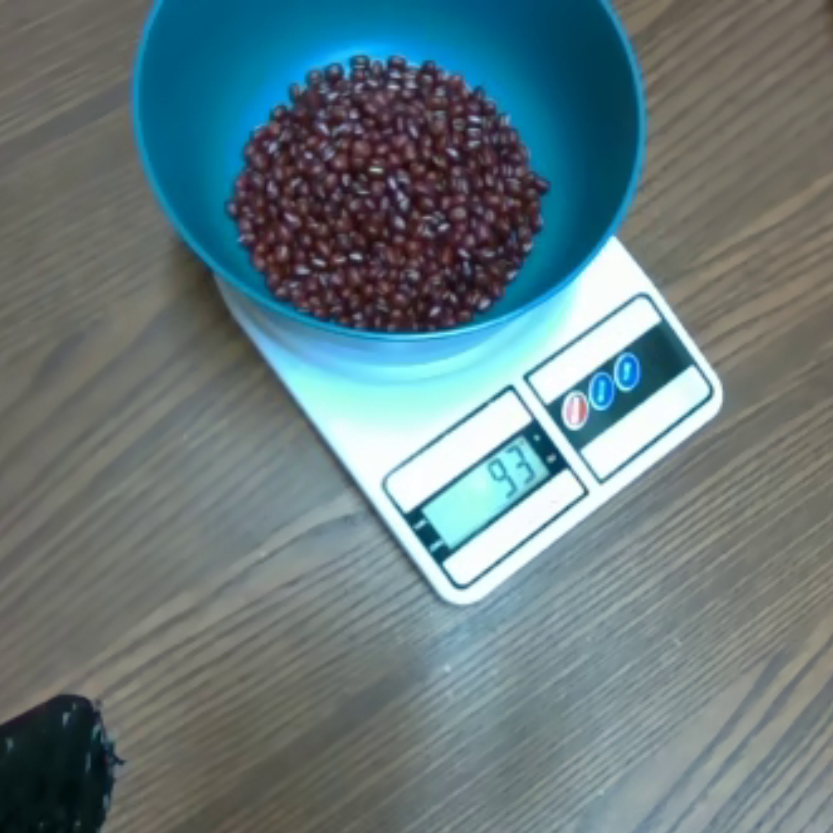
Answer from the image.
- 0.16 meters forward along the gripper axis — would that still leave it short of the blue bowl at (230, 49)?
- Yes
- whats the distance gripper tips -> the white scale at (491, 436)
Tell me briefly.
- Estimated at 0.239 meters.
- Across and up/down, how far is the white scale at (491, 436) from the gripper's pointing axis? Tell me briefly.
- Go 0.007 meters left and 0.066 meters down.
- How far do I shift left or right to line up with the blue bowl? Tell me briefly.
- 0.101 meters left, roughly.
